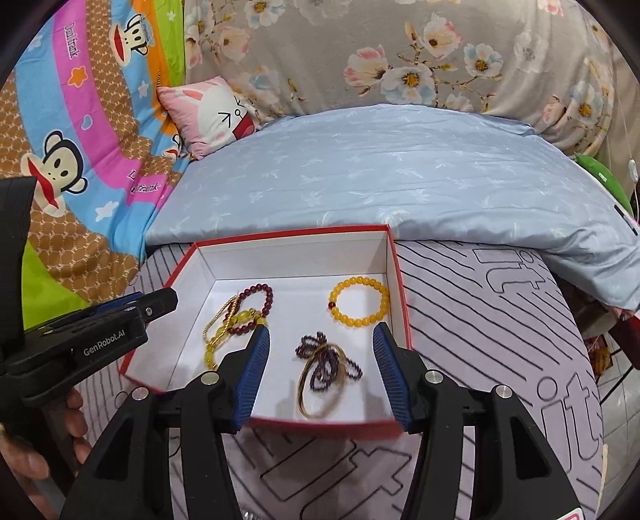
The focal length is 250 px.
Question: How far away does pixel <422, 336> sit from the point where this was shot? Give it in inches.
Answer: 8.2

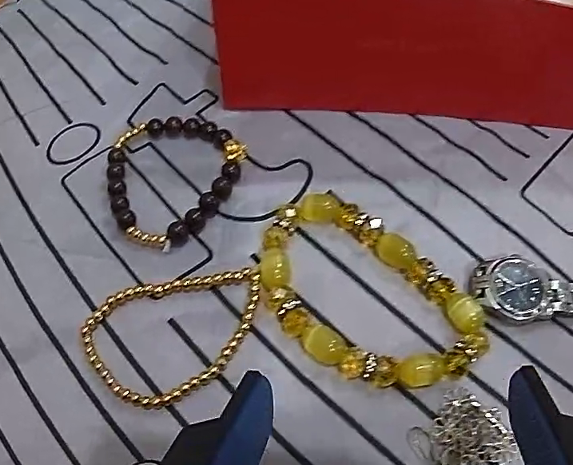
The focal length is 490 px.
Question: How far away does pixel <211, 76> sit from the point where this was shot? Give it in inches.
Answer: 8.9

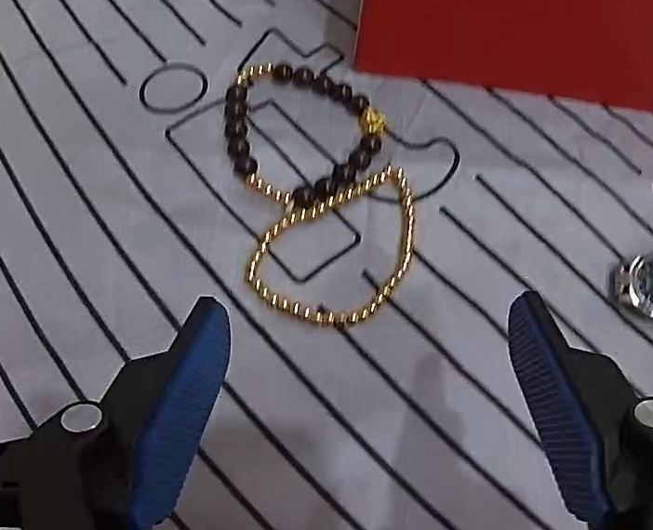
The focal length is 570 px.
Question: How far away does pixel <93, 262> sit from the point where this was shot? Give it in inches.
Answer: 6.9

